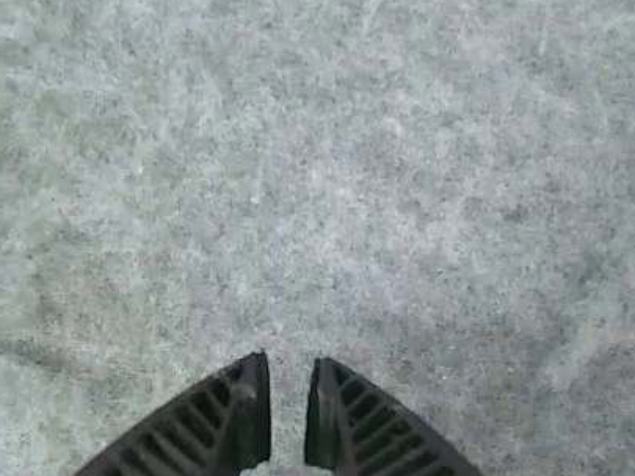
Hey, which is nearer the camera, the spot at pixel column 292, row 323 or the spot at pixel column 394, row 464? the spot at pixel column 394, row 464
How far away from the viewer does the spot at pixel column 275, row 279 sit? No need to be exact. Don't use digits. sixteen centimetres
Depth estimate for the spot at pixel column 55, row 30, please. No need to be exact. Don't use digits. eighteen centimetres
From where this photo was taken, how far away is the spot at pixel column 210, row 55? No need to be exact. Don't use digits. eighteen centimetres
